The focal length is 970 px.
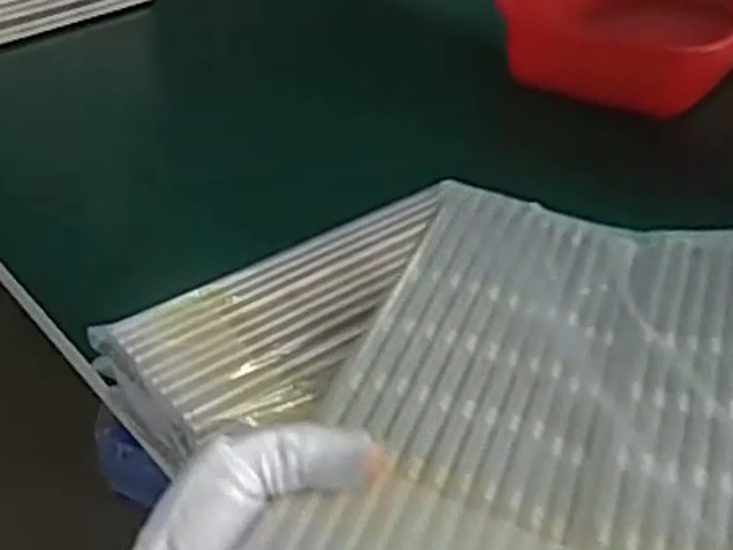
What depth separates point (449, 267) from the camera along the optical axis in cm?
40.0

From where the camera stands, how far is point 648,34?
974 millimetres

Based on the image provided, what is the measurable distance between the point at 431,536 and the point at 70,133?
0.914m

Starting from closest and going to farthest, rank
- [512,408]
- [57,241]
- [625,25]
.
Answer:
[512,408]
[625,25]
[57,241]

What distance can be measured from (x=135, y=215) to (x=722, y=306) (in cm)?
86.6

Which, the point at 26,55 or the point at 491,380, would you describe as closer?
the point at 491,380

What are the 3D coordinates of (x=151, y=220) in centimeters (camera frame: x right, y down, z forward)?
(-26.2, -6.4, 115.5)

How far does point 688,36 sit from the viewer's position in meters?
0.981

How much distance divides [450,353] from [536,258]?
8.3 cm

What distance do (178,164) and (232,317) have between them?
0.710m

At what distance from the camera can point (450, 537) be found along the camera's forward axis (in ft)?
0.933

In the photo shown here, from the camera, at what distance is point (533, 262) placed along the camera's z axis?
415 mm

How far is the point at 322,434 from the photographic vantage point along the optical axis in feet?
0.945

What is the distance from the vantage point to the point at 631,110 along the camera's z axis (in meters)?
0.933

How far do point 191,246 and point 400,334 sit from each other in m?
0.847

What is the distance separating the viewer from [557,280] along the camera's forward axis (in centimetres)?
40.6

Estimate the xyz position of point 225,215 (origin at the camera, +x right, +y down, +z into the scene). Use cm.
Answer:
(-17.6, -7.1, 119.1)

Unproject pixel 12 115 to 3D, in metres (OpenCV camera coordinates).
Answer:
(-0.392, -0.175, 1.046)

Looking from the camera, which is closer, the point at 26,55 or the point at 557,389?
the point at 557,389

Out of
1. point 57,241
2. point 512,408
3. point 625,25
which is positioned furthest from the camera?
point 57,241

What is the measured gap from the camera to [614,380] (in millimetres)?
354

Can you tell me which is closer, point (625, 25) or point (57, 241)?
point (625, 25)

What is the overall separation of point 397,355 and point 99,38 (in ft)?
2.819
